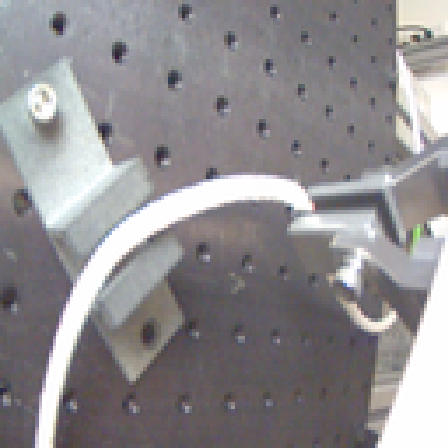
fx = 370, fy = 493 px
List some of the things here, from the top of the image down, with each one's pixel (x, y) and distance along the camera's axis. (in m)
- silver screw: [40, 99], 0.106 m
- gray metal bracket: [47, 127], 0.110 m

